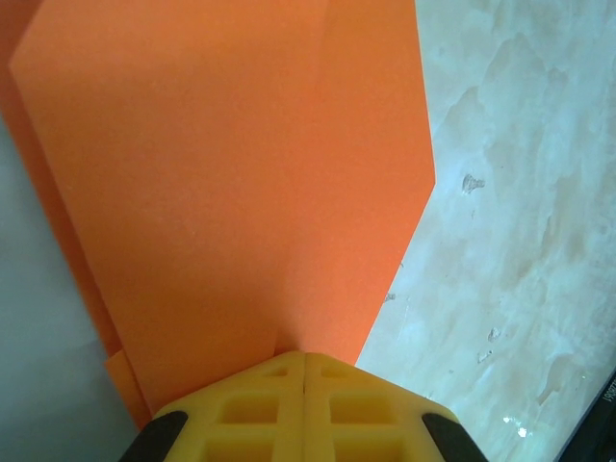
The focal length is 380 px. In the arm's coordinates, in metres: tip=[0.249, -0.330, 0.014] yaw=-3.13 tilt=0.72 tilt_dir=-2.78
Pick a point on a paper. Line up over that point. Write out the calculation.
Paper: at (241, 173)
Going straight down, the gripper lands at: (302, 370)
Offset right in the image ≈ -0.015 m
Offset up in the image ≈ 0.049 m
Image right, in the arm's axes = (cos(yaw), sin(yaw)) = (cos(-3.13), sin(-3.13)) = (-1.000, -0.012)
Image up, in the arm's axes = (-sin(yaw), cos(yaw)) = (0.012, -1.000)
Move = offset right × image right + offset up × image up = -0.015 × (-1.000, -0.012) + 0.049 × (0.012, -1.000) = (0.016, -0.049) m
Target = tip + move = (0.249, -0.330) + (0.016, -0.049) = (0.265, -0.379) m
Length of the move = √(0.016² + (-0.049)²) = 0.052 m
Lined up before moving (within 0.02 m)? 0.052 ≥ 0.02, so no
